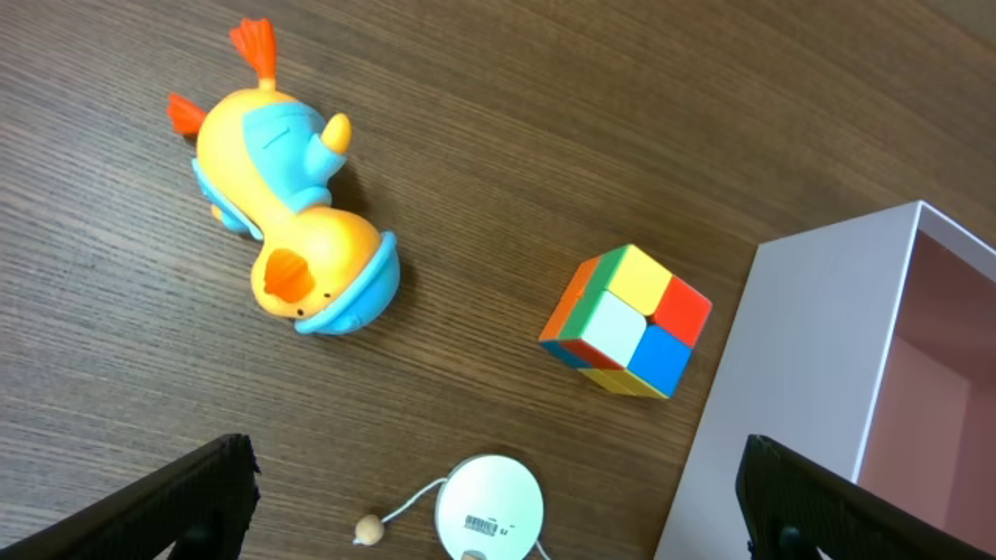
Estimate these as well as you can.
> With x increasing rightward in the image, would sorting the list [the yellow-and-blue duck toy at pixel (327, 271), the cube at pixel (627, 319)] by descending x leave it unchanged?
no
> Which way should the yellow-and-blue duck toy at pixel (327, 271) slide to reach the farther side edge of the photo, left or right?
right
